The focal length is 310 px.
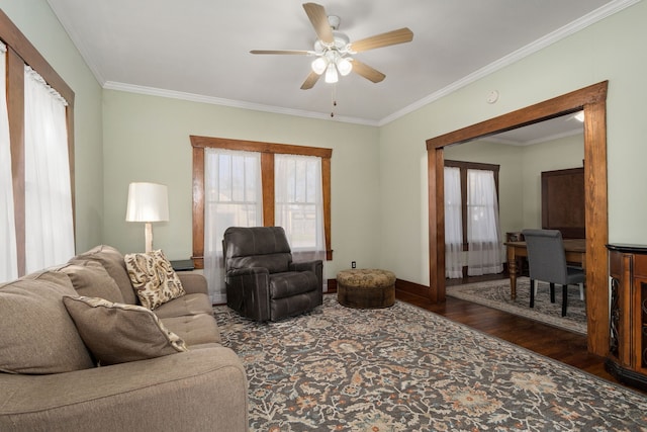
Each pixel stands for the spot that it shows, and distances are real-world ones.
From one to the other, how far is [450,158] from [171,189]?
493 centimetres

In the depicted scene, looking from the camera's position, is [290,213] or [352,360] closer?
[352,360]

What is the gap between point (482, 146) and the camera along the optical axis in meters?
6.41

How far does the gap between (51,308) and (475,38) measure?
3.61 m

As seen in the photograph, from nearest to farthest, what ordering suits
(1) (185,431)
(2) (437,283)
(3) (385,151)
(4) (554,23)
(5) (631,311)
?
(1) (185,431) → (5) (631,311) → (4) (554,23) → (2) (437,283) → (3) (385,151)

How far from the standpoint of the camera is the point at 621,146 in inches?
96.6

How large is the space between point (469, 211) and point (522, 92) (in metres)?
3.42

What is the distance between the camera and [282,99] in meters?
4.36

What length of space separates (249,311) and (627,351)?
10.4 feet

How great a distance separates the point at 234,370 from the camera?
41.3 inches

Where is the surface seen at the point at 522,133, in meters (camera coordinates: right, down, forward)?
(3.80, -1.58, 5.97)

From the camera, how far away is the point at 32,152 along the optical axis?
2.04 m

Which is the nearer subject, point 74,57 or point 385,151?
point 74,57

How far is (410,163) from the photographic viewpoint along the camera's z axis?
475 cm

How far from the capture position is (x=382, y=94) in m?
4.22

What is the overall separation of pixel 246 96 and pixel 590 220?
4.04 metres

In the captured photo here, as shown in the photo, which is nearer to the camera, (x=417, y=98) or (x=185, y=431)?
(x=185, y=431)

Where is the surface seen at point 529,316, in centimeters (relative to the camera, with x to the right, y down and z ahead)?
(238, 116, 362)

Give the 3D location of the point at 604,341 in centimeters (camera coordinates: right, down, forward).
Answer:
(229, 102, 255)

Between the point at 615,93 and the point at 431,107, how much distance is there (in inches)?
82.9

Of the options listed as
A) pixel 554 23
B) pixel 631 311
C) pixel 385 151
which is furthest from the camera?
pixel 385 151

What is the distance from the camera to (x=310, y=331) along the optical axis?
10.4 ft

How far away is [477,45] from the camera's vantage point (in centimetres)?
304
